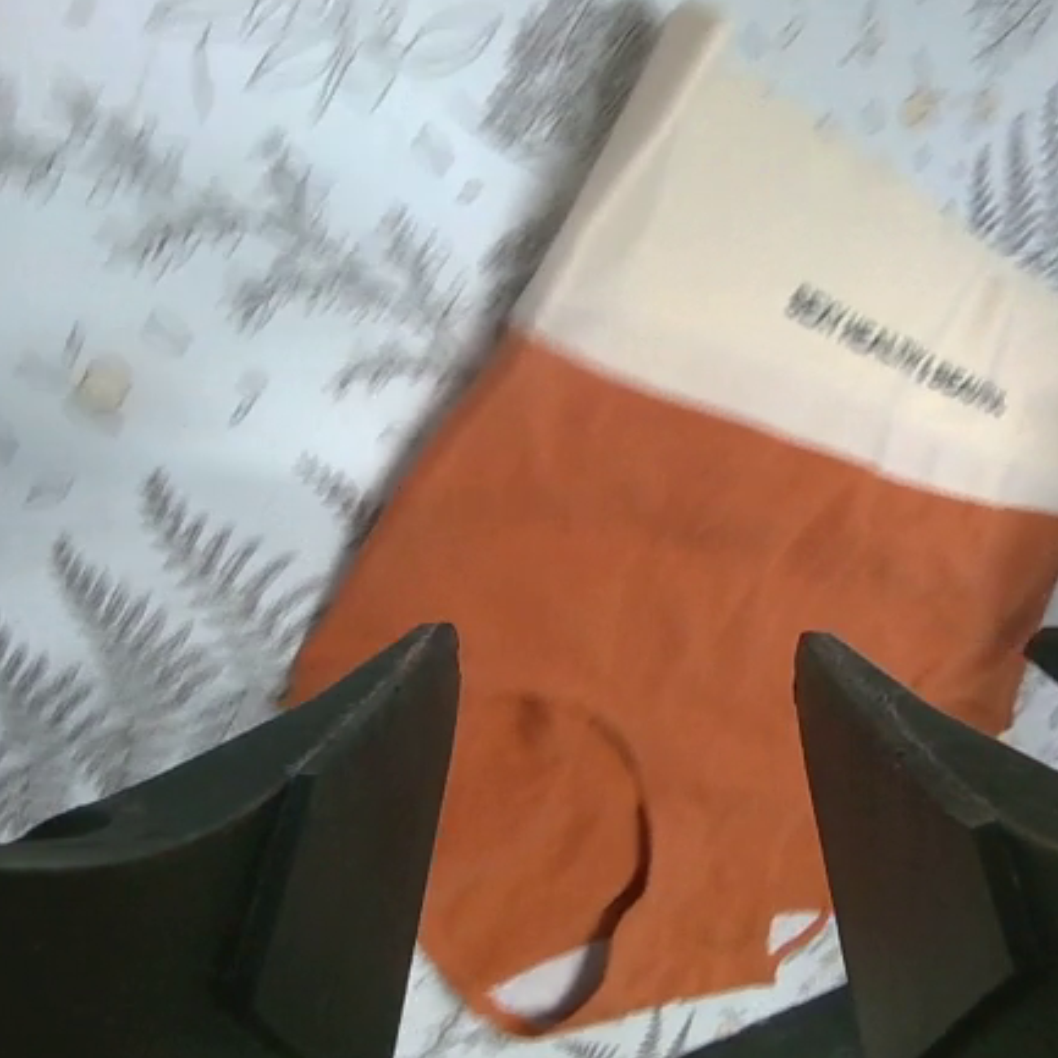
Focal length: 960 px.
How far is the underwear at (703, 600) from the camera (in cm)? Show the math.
True size ~ 27.4 cm
Edges: (469, 1001), (934, 208)
Apparent size = sqrt((934 - 469)**2 + (1001 - 208)**2) = 919 px
Depth = focal length * true size / apparent size = 960 * 27.4 / 919 = 28.6 cm
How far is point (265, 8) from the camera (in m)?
0.163
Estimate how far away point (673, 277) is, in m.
0.236
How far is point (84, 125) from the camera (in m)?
0.154
